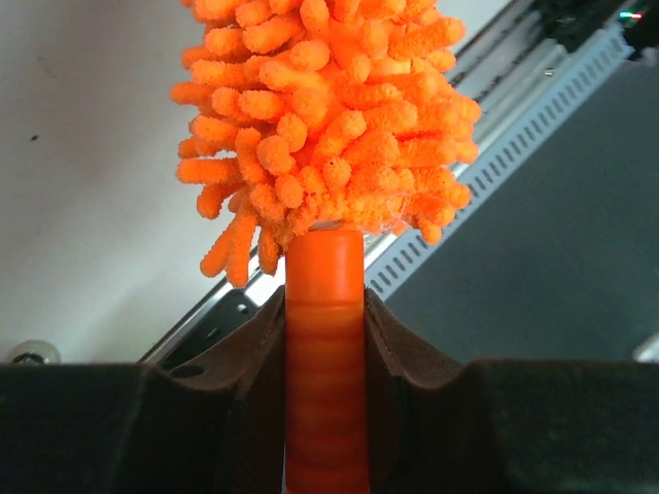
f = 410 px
Operator: Depth-wise, which is further back, pixel [624, 82] or pixel [112, 353]?
Robot: pixel [624, 82]
Operator: For this image, determine the depth of pixel [109, 354].
Robot: 14.2 inches
Operator: What's the as-the-crow-flies distance from pixel [109, 354] to pixel [155, 351]?
Robot: 1.6 inches
Operator: What's the camera depth reading for pixel [155, 351]?
Robot: 14.5 inches
Operator: Which one is closer to the lens, pixel [460, 260] or pixel [53, 147], in this image?
Robot: pixel [53, 147]
Operator: is the camera less than 5.5 inches away from pixel [69, 304]
Reply YES or NO.
Robot: NO
